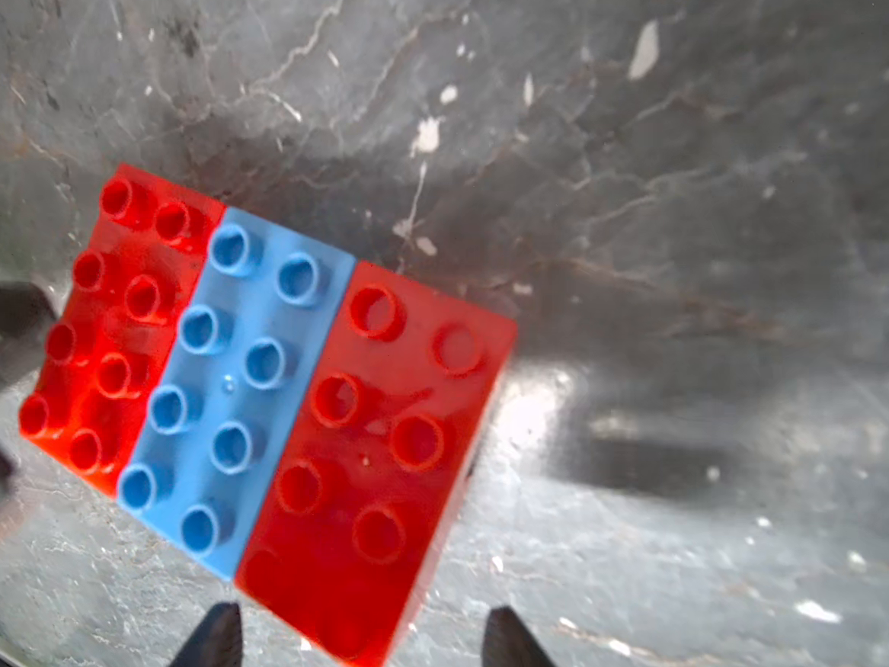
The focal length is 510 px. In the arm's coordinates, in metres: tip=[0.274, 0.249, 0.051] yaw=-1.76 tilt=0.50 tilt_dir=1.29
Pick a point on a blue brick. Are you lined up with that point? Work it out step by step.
Blue brick: at (232, 385)
Going straight down, the gripper lands at: (373, 630)
Error right in the picture ≈ -0.033 m
Error up in the picture ≈ 0.036 m
Picture right, in the arm's axes = (cos(yaw), sin(yaw)) = (cos(-1.76), sin(-1.76)) = (-0.188, -0.982)
Picture up, in the arm's axes = (-sin(yaw), cos(yaw)) = (0.982, -0.188)
Move = error right × picture right + error up × picture up = -0.033 × (-0.188, -0.982) + 0.036 × (0.982, -0.188) = (0.042, 0.026) m
New position = tip + move = (0.274, 0.249) + (0.042, 0.026) = (0.316, 0.275) m
Length of the move = √(0.042² + 0.026²) = 0.049 m
Lined up (within 0.02 m)? 0.049 ≥ 0.02, so no
